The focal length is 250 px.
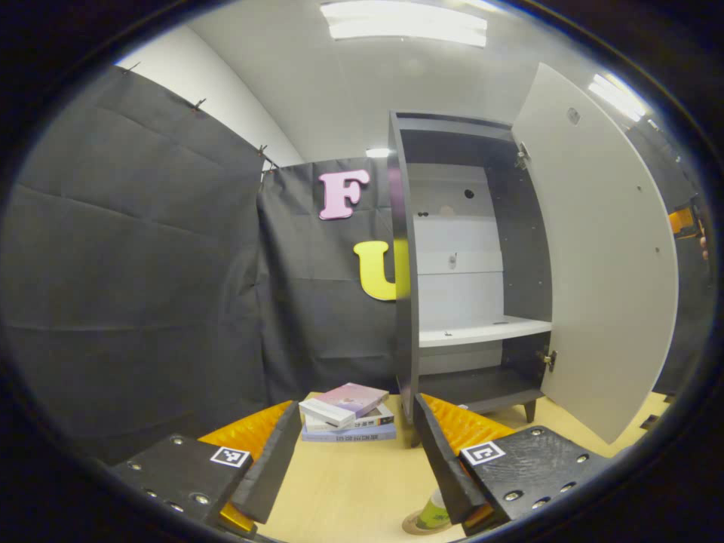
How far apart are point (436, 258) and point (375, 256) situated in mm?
430

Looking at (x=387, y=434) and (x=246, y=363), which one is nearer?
(x=387, y=434)

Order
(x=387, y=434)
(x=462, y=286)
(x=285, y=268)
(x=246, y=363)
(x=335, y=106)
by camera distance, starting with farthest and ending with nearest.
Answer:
1. (x=335, y=106)
2. (x=285, y=268)
3. (x=246, y=363)
4. (x=462, y=286)
5. (x=387, y=434)

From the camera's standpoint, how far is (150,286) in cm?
54.7

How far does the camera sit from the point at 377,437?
517mm

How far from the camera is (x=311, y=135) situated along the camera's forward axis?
103.21 inches

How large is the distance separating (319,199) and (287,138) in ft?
6.797

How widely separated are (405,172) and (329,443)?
2.665 ft

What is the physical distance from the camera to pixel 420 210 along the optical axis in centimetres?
81.3

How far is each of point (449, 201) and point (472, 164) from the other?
22.2 centimetres

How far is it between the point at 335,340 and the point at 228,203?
0.910 metres

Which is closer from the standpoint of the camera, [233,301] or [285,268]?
[233,301]

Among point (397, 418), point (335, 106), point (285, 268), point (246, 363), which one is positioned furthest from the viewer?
point (335, 106)

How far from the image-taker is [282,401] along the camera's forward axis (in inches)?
39.01

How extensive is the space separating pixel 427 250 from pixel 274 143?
2.403 metres

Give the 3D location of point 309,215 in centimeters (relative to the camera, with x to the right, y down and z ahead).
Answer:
(-28.4, -35.0, 126.0)

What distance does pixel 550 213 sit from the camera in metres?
0.449

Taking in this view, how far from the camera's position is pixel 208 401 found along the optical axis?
2.164 ft

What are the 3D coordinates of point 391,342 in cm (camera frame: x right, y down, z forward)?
(13.6, 36.2, 103.1)

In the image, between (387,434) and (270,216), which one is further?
(270,216)

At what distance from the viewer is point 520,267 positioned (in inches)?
25.46

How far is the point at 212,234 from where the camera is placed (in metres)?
0.880

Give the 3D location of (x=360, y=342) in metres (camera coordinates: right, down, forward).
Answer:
(-0.006, 0.361, 1.043)
